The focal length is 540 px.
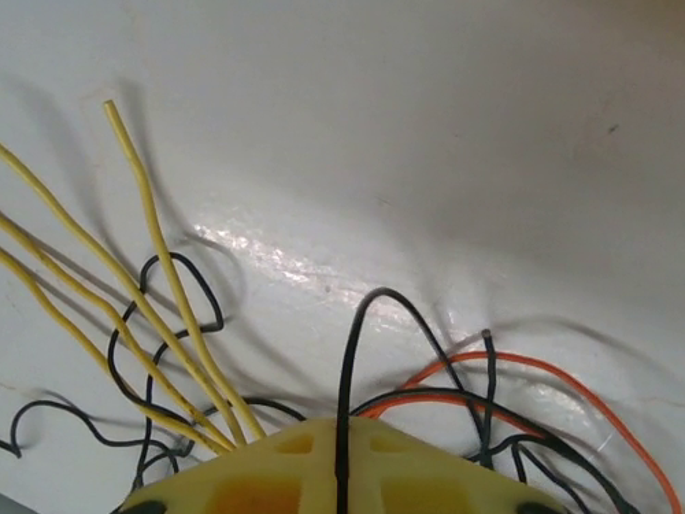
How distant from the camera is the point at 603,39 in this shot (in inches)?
4.41

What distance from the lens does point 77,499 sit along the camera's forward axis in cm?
20.0

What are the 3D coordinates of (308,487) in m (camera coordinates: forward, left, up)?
(0.068, 0.004, -0.029)

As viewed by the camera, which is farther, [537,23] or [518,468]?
[518,468]

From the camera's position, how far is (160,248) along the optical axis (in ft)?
0.489

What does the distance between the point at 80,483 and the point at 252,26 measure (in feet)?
0.564

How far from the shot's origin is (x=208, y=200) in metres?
0.146

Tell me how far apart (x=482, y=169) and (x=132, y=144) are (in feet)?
0.305

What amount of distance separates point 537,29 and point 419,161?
0.123 feet

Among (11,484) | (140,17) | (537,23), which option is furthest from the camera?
(11,484)

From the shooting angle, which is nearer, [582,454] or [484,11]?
[484,11]

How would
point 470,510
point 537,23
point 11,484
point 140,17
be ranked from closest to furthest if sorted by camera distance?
point 470,510
point 537,23
point 140,17
point 11,484

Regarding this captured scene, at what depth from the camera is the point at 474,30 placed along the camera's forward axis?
0.118m

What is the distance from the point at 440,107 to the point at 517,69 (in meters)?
0.018

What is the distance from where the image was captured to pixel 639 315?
128 millimetres

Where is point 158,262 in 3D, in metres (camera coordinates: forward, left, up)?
(0.157, 0.054, -0.002)

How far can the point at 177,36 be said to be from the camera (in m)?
0.134

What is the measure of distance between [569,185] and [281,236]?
0.072 meters

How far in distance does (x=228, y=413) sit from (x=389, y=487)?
10.1 centimetres

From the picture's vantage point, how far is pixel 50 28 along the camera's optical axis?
5.59 inches

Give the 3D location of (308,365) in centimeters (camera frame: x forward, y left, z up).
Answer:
(15.5, 1.0, -3.1)

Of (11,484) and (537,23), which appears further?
(11,484)

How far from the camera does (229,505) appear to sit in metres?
0.072
